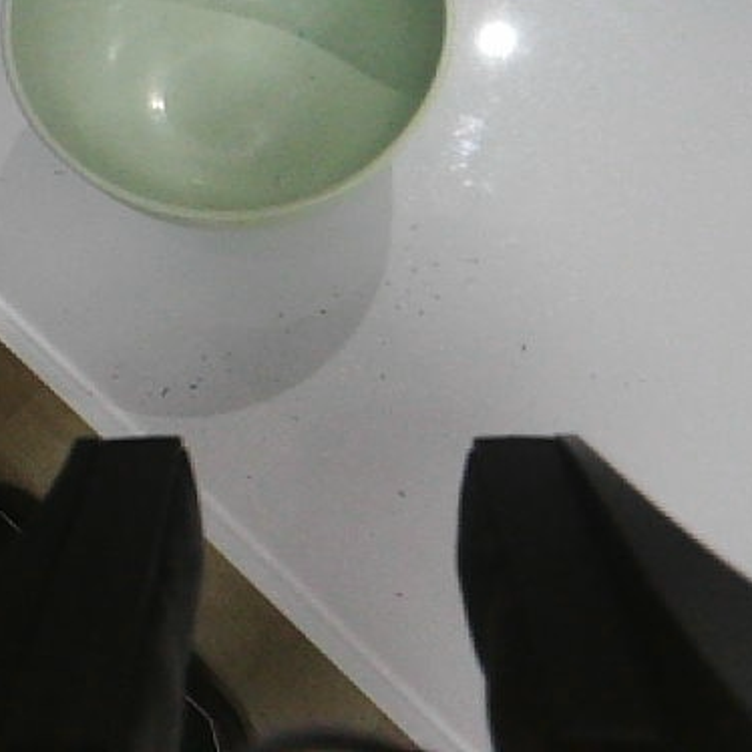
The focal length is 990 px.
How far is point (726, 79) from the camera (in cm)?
35.8
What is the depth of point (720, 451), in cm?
31.3
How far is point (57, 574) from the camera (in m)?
0.09
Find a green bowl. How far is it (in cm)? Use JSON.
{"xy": [224, 17], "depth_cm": 34.7}
